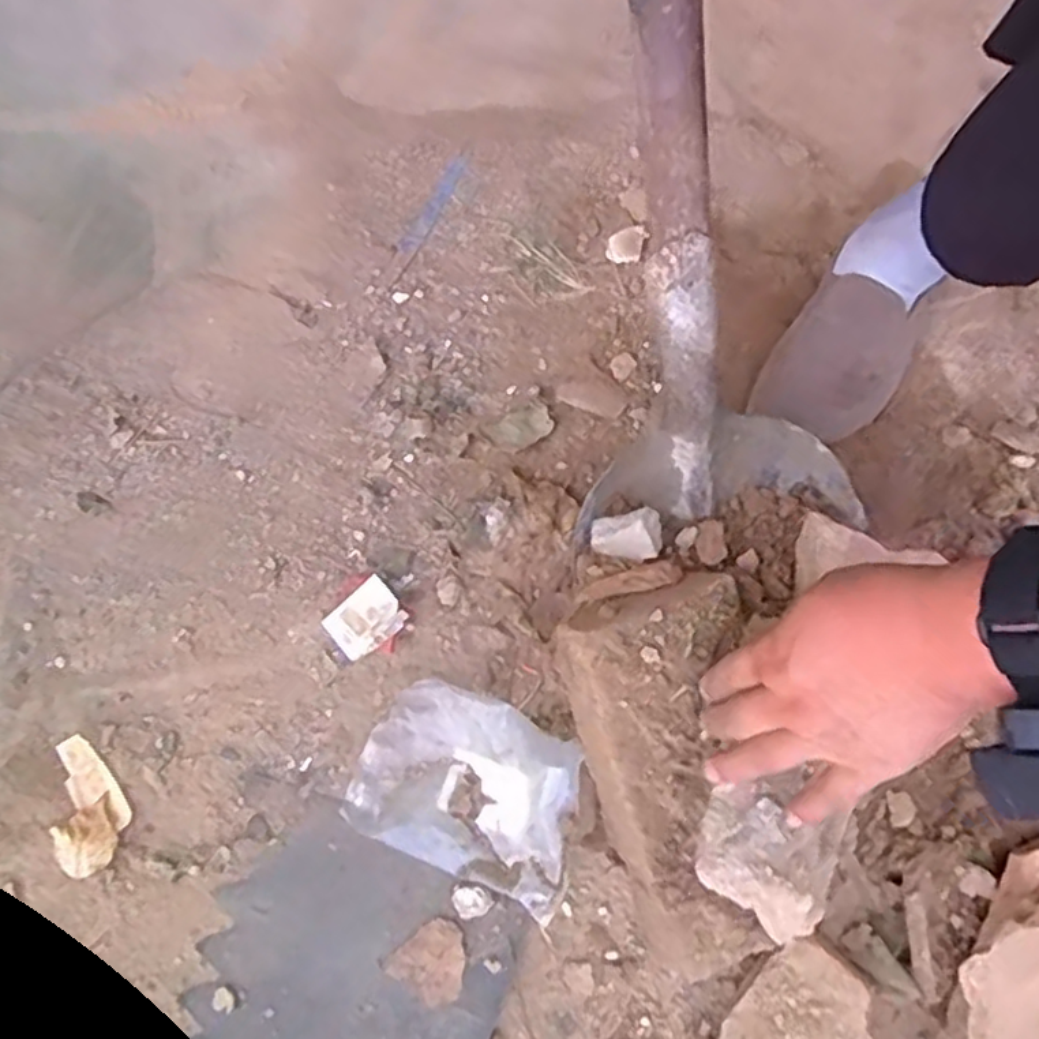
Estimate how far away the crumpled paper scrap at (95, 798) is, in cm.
60.3
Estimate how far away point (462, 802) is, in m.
0.57
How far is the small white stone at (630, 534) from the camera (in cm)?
55.6
